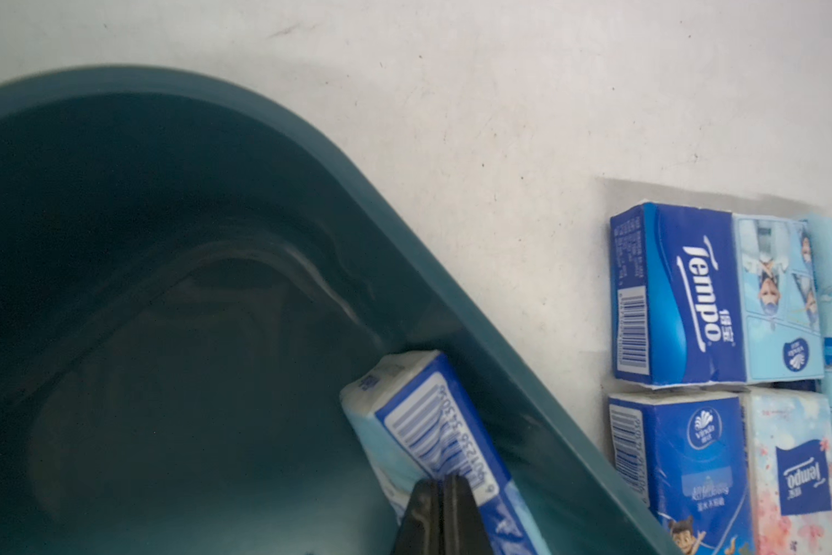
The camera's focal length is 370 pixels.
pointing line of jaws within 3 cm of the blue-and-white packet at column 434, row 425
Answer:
yes
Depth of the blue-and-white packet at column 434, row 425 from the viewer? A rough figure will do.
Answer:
about 9 cm
